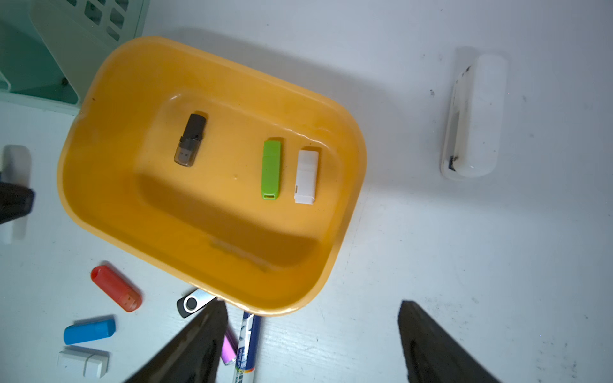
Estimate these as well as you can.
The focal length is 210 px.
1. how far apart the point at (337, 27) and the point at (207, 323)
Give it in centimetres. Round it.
About 28 cm apart.
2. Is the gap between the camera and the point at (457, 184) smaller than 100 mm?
No
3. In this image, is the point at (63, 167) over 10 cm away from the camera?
Yes
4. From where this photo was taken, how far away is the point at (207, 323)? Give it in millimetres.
Roughly 80 mm.
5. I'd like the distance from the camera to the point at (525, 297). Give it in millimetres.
Maybe 204 mm.
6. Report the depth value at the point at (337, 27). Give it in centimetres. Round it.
Its depth is about 24 cm.
